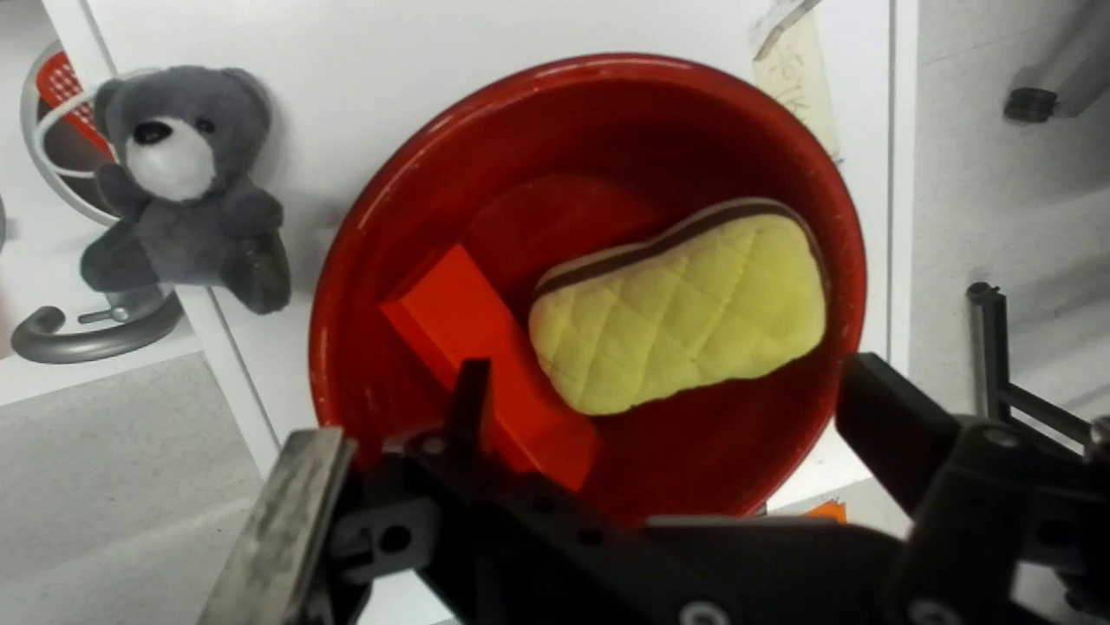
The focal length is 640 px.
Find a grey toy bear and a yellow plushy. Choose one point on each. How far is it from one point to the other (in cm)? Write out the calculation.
Grey toy bear: pixel (183, 115), depth ~ 15.5 cm
Yellow plushy: pixel (683, 311), depth ~ 17.4 cm
Difference across the image ~ 13.4 cm
Depth difference = 17.4 - 15.5 = 1.9 cm
Total distance = sqrt(difference across the image**2 + depth difference**2) = sqrt(13.4**2 + 1.9**2) = 13.5 cm
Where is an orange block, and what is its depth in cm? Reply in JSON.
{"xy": [448, 315], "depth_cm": 18.8}
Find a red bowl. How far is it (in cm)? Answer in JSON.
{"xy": [607, 141], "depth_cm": 19.6}
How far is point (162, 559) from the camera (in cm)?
122.8
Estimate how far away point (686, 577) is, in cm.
7.4
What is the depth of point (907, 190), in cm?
23.9
